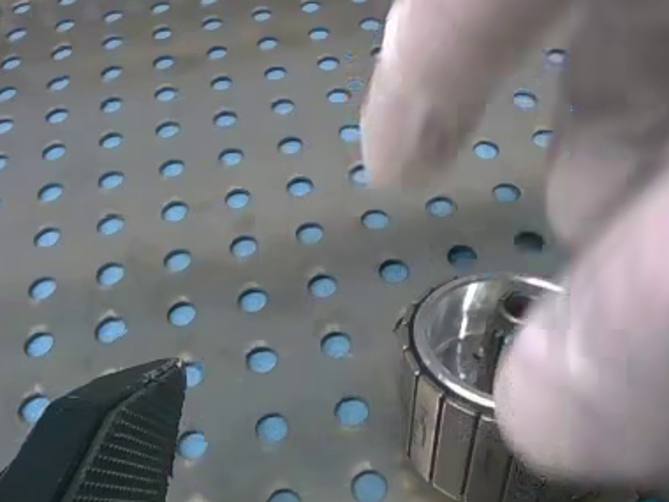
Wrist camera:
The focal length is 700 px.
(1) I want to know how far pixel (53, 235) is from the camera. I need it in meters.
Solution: I'd estimate 0.185 m.
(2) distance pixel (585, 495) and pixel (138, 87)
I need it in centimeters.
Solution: I get 17.5 cm.
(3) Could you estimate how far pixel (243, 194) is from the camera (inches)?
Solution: 7.4 in, roughly.
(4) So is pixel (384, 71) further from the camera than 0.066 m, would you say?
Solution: yes
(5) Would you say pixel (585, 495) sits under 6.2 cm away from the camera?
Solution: no
